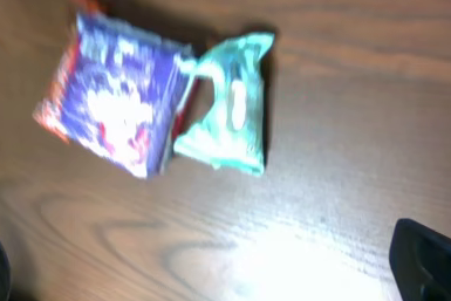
the teal wrapper near <223, 141> left or right of hand: right
